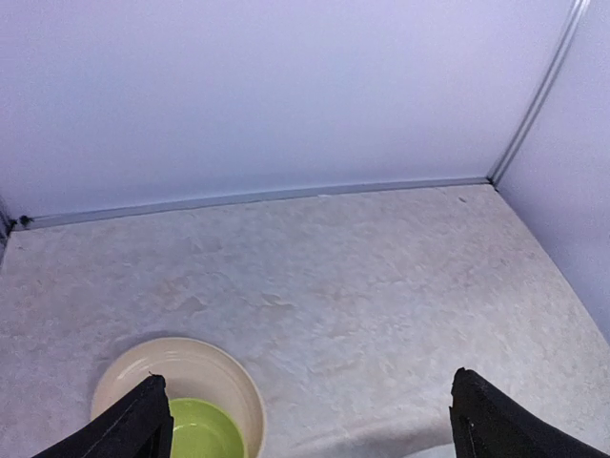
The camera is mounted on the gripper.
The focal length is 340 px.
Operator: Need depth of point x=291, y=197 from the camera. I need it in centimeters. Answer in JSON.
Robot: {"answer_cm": 63.2}
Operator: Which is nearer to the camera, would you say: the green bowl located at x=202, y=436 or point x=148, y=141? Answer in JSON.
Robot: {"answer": "green bowl located at x=202, y=436"}
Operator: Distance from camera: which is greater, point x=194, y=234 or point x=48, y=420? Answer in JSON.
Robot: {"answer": "point x=194, y=234"}
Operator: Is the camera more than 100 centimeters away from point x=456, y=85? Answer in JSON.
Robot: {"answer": false}
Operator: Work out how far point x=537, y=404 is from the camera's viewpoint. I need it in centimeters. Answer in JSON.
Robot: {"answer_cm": 40.1}
